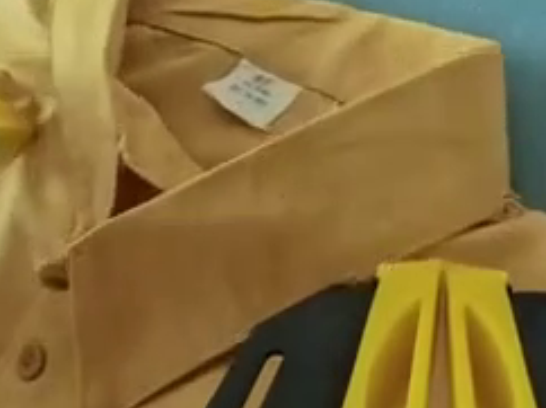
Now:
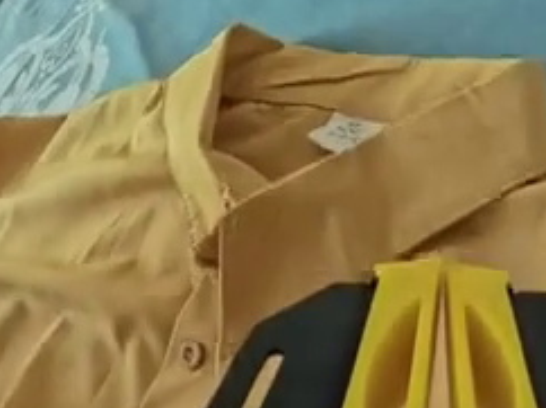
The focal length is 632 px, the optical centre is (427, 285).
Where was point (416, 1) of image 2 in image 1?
out of view
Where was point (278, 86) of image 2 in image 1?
[182, 13]
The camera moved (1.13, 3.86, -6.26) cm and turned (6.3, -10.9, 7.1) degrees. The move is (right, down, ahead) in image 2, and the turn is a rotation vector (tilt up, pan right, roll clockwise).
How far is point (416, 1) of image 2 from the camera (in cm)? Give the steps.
Same point in image 1: out of view, so can't triangulate
Estimated depth ~ 45.5 cm
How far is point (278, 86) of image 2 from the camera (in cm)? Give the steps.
Same point in image 1: (182, 13)
Lens distortion: too large to triangulate
Estimated depth ~ 44.9 cm
